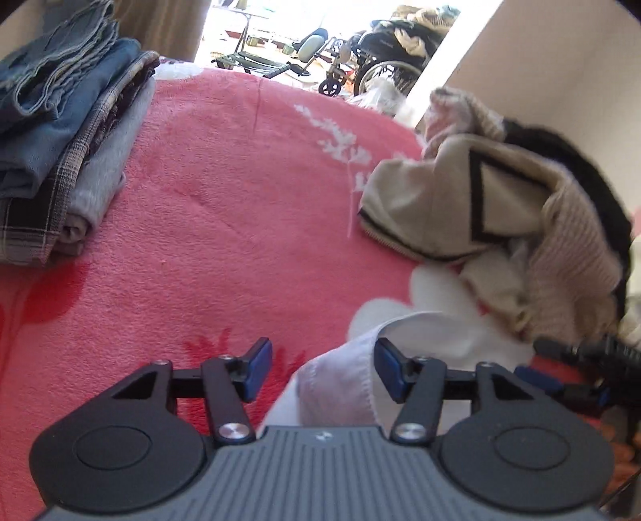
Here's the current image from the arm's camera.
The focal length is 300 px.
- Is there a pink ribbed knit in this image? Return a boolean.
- true
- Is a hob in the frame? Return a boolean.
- false
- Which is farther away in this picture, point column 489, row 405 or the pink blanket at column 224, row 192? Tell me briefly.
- It would be the pink blanket at column 224, row 192.
